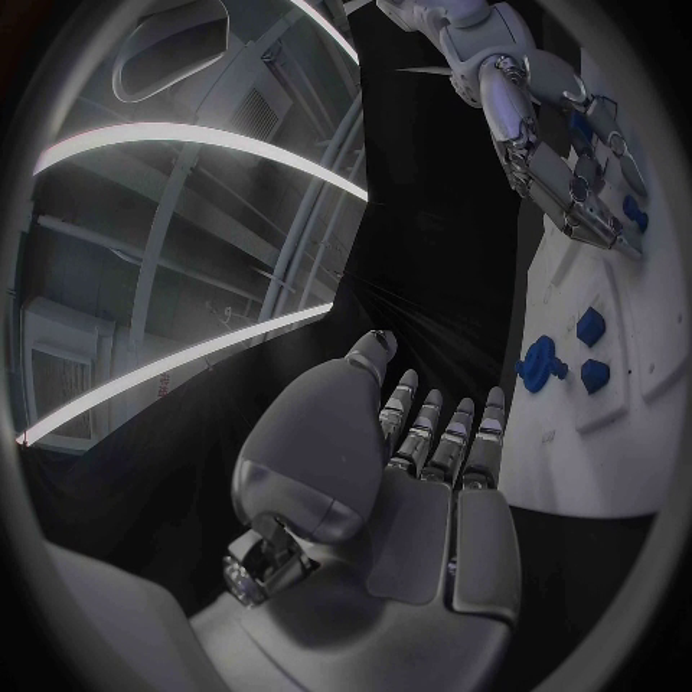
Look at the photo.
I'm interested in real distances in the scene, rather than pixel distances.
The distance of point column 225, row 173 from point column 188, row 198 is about 0.48 meters.
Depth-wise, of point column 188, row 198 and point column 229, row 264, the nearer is point column 188, row 198.
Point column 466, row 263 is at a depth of 1.08 meters.
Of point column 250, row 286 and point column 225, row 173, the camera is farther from point column 250, row 286.
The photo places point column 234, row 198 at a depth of 1.75 meters.
